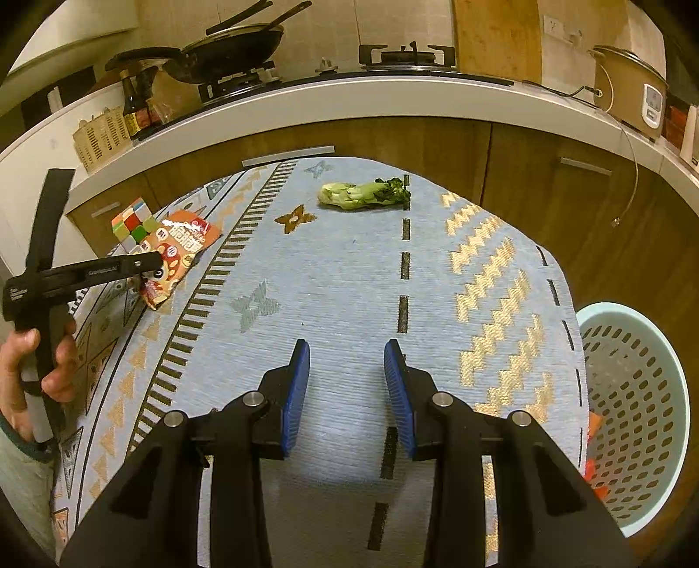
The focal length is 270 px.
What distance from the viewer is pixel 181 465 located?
0.050 meters

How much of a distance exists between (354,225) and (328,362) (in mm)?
123

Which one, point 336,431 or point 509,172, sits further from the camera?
point 509,172

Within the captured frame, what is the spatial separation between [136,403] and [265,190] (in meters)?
0.263

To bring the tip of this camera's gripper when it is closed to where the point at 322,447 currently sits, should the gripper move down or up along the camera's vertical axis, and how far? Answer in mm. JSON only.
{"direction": "down", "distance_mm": 44}

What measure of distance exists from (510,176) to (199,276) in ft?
1.447

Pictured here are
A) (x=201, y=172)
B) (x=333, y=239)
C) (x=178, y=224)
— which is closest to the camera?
(x=333, y=239)

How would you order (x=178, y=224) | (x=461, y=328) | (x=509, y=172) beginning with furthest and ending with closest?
(x=509, y=172), (x=178, y=224), (x=461, y=328)

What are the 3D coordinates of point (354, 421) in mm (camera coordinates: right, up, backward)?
(3, -68, -122)

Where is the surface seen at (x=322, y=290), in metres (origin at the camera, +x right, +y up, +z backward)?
(-0.018, -0.004, -0.182)

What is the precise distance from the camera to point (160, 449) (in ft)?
0.167

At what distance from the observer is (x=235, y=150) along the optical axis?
0.345m

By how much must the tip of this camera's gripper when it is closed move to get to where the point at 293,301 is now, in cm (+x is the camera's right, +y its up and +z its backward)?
(-3.9, 2.5, -5.1)

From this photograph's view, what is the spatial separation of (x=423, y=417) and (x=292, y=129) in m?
0.369

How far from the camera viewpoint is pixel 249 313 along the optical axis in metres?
0.180

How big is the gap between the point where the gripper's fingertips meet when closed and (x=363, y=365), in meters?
0.016

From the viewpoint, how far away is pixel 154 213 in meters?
0.434

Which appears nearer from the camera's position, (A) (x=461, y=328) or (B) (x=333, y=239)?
(A) (x=461, y=328)

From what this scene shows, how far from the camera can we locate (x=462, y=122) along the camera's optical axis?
11.62 inches

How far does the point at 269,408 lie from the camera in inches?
3.00

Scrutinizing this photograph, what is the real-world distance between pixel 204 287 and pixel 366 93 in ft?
0.940

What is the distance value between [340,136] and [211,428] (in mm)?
363

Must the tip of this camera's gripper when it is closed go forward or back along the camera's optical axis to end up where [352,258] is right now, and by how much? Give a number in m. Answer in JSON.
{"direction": "forward", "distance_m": 0.069}

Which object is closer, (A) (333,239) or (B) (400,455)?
(B) (400,455)

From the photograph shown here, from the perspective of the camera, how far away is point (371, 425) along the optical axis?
0.392ft

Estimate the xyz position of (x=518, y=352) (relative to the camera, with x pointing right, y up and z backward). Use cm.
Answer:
(9.9, -4.0, -13.0)

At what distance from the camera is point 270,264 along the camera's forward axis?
8.22 inches
